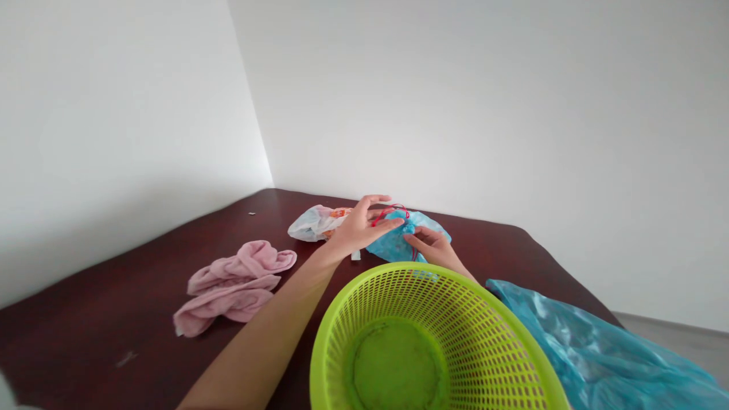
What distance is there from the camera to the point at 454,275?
0.935ft

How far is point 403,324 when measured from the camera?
392 mm

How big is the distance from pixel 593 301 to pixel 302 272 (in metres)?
0.837

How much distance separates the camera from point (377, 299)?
0.336 m

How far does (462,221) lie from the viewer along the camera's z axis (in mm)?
865

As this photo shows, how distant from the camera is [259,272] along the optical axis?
44.2 cm

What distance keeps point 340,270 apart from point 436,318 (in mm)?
301

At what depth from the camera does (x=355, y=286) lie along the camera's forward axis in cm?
26.1

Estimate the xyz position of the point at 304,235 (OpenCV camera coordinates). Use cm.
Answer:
(-17.9, 12.2, 56.0)

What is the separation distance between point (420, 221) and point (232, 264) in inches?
19.59

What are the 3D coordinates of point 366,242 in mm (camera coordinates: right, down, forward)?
(6, 88, 317)

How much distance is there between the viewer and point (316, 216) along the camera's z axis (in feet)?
1.930

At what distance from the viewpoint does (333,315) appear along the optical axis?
0.223 meters

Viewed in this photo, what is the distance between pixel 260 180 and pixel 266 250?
597mm

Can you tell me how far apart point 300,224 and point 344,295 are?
374 millimetres

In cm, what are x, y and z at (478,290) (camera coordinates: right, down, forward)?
(18.0, 18.0, 26.8)

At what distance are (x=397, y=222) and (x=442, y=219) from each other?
2.149ft

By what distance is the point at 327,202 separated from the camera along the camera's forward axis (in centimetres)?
90.1
